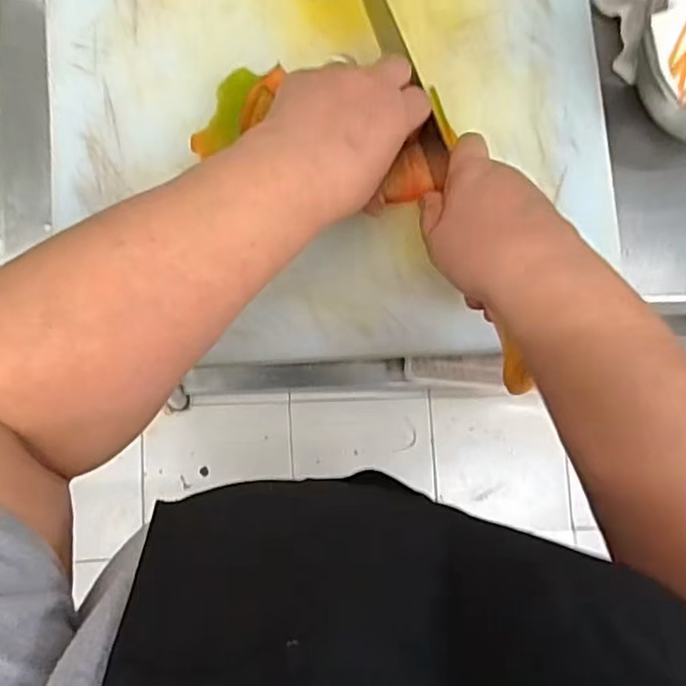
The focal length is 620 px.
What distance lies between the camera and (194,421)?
126.0 centimetres

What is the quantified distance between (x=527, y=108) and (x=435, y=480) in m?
0.97

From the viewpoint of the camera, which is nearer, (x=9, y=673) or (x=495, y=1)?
(x=9, y=673)

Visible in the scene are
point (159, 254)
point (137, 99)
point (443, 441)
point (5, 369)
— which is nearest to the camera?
point (5, 369)

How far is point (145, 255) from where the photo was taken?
0.875ft

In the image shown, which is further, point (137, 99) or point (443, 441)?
point (443, 441)

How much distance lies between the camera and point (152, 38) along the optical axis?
0.45m

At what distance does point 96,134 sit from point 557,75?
0.33 meters

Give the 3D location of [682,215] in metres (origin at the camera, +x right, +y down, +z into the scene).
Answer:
(0.263, -0.094, 0.512)

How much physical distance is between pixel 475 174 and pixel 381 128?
6.0 centimetres

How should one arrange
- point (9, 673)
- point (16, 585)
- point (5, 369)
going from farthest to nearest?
point (5, 369)
point (16, 585)
point (9, 673)

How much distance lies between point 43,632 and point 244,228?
189mm

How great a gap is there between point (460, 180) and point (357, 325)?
0.11 metres

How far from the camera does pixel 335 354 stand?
42.1 cm

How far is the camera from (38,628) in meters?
0.16

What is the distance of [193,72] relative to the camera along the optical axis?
448 millimetres

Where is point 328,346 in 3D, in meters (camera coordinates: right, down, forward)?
(-0.010, 0.005, 0.420)

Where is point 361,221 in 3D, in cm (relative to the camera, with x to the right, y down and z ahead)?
(1.2, -8.0, 44.0)

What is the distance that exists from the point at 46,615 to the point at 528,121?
0.45 m

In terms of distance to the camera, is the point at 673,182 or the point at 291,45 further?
the point at 673,182

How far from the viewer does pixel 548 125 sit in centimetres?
48.3

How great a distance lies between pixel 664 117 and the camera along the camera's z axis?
50.2 centimetres

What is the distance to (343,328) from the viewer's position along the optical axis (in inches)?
16.75
